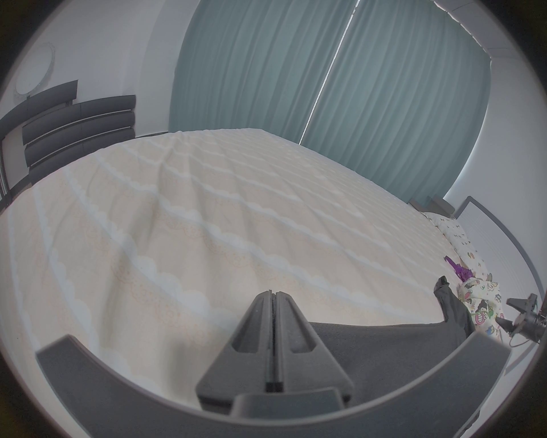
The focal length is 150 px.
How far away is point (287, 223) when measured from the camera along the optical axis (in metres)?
0.217

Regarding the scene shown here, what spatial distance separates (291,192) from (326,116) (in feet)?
3.981

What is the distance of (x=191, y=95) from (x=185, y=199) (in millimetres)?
1888

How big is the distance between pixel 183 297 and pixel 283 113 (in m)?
1.482

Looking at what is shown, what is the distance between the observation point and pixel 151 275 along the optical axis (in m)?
0.101

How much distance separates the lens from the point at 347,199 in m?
0.397

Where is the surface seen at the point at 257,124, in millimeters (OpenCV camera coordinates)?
(-149, -911, 1279)

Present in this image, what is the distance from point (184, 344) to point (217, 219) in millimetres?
134

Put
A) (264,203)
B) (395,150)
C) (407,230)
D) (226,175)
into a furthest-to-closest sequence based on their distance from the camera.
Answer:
1. (395,150)
2. (407,230)
3. (226,175)
4. (264,203)

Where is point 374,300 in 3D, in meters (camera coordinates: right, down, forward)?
(0.133, 0.107, 0.154)

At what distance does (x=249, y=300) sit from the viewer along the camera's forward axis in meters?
0.117

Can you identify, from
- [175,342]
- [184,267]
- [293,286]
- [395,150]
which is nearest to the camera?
[175,342]

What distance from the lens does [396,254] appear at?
0.859 feet

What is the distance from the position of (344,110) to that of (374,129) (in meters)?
0.313

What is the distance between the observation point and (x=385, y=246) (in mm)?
270

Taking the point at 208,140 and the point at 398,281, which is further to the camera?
the point at 208,140

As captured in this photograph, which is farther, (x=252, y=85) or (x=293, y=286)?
(x=252, y=85)

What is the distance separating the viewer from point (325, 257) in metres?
0.188

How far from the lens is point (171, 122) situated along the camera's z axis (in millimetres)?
1465

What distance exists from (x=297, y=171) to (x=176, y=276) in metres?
0.404

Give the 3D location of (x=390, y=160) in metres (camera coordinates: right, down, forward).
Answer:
(1.101, -0.546, 1.092)

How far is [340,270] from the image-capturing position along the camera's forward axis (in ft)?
0.587

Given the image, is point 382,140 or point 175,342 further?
point 382,140
